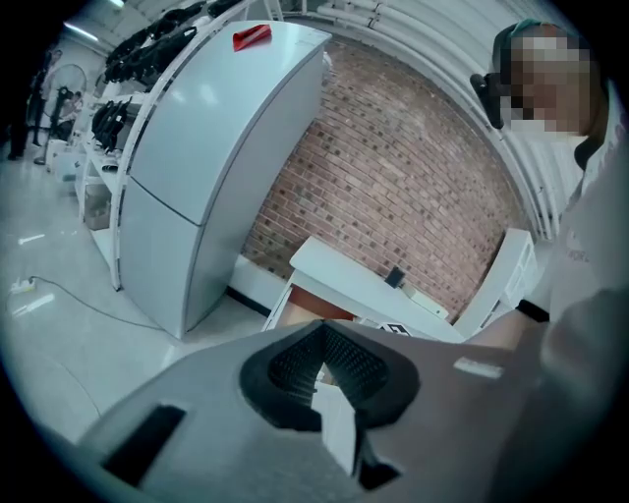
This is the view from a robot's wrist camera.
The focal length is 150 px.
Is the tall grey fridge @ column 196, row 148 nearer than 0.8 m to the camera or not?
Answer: yes
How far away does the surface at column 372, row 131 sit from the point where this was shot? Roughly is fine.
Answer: 0.84 m
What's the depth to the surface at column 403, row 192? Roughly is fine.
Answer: 0.94 m
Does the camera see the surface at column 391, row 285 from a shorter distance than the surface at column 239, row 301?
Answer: yes
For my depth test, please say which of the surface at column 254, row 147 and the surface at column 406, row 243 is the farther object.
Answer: the surface at column 406, row 243
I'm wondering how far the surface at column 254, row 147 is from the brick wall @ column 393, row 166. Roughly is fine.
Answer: 0.91 m
